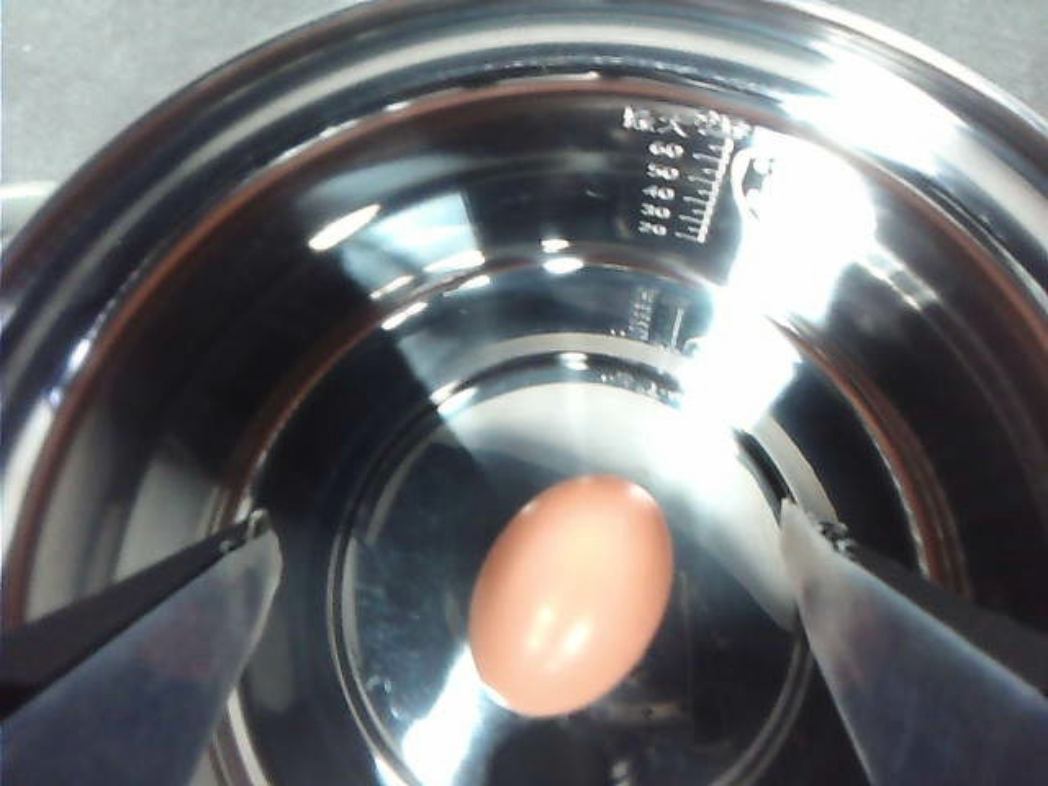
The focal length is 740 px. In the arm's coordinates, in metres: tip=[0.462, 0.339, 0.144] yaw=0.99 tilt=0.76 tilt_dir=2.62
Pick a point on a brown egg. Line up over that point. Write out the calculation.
Brown egg: pixel (572, 593)
Where the gripper would land: (542, 563)
Gap right in the picture: about 0.007 m
Gap up in the picture: about -0.006 m
Picture right, in the arm's axes = (cos(yaw), sin(yaw)) = (cos(0.99), sin(0.99)) = (0.549, 0.836)
Picture up, in the arm's axes = (-sin(yaw), cos(yaw)) = (-0.836, 0.549)
Move = gap right * picture right + gap up * picture up = 0.007 * (0.549, 0.836) + (-0.006) * (-0.836, 0.549) = (0.009, 0.003) m
Target = tip + move = (0.462, 0.339) + (0.009, 0.003) = (0.471, 0.342) m
Distance to move = sqrt(0.009^2 + 0.003^2) = 0.009 m
Lined up before moving (within 0.02 m)? 0.009 < 0.02, so yes
